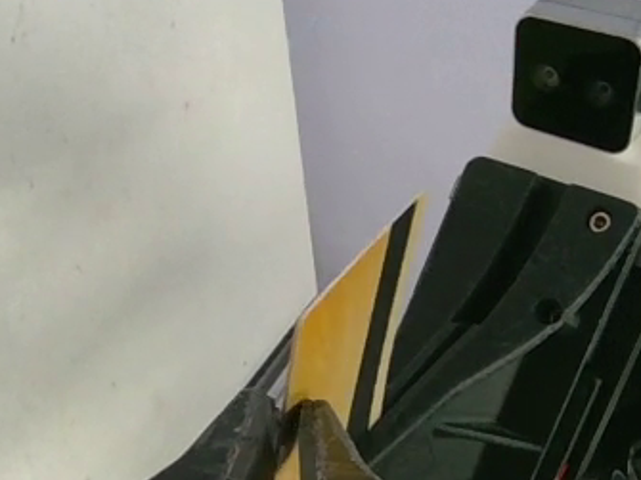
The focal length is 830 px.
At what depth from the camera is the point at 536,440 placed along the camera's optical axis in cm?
24.4

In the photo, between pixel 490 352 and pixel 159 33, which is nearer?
pixel 490 352

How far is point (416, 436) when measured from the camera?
208 mm

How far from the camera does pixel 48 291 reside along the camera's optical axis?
1.388 ft

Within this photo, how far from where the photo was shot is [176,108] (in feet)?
1.843

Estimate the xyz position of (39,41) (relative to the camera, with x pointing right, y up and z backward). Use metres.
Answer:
(-0.141, 0.099, -0.423)

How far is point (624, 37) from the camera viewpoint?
9.63 inches

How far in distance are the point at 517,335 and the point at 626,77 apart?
8.6 cm

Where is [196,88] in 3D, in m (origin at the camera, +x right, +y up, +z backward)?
(-0.087, 0.105, -0.592)

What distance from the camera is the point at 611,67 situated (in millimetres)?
252

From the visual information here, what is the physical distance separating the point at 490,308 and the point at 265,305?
0.480 metres

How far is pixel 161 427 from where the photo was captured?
0.529 meters

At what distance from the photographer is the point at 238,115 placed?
66.0 cm

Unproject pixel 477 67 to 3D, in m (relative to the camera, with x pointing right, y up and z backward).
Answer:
(0.140, 0.152, -0.759)

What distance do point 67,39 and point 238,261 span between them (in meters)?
0.249

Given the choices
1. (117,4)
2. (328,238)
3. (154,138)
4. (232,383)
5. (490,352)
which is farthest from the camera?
(328,238)

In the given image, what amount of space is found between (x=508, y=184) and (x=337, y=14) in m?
0.560

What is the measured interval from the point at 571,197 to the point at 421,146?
1.822 feet

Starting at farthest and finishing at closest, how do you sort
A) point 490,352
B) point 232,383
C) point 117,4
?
point 232,383, point 117,4, point 490,352

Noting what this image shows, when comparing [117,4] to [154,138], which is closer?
[117,4]

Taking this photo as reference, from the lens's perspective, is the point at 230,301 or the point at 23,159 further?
the point at 230,301

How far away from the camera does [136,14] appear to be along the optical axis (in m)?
0.515

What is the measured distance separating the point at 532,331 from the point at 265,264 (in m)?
0.492
